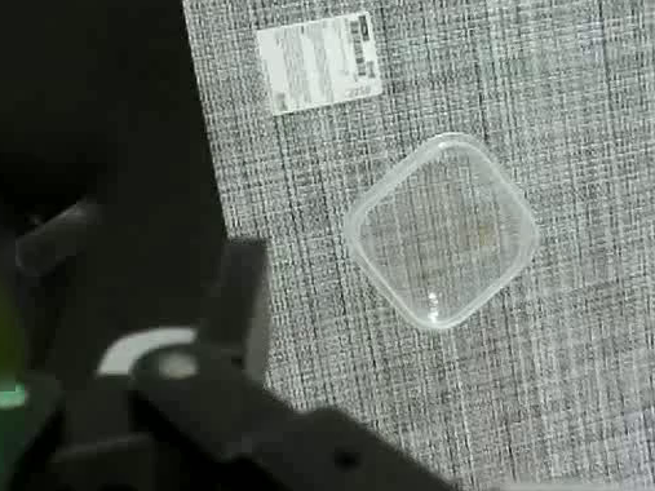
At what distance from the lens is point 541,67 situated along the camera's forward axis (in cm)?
52.9

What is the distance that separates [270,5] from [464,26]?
10.8 cm

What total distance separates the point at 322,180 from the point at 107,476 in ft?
1.339

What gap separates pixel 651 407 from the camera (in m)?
0.600

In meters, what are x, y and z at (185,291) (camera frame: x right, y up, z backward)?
(-0.077, -0.024, -0.518)

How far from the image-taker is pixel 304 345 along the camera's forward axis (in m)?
0.542

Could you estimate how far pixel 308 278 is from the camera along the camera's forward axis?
0.531m

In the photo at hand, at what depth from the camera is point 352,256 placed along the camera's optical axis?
53.4 centimetres

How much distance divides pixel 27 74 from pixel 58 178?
2.17 inches

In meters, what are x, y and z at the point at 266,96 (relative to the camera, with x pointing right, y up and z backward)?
(-0.032, 0.079, -0.499)

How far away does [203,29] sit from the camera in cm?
48.2

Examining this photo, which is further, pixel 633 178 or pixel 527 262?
pixel 633 178

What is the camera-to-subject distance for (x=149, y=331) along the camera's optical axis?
0.519 m

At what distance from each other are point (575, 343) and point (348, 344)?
14.2cm

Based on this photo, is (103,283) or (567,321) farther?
(567,321)

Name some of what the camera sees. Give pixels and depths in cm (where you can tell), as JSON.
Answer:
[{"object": "grey placemat", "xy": [605, 32], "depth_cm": 53.3}, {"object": "clear container", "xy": [442, 233]}]

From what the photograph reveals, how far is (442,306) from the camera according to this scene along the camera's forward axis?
0.535 meters
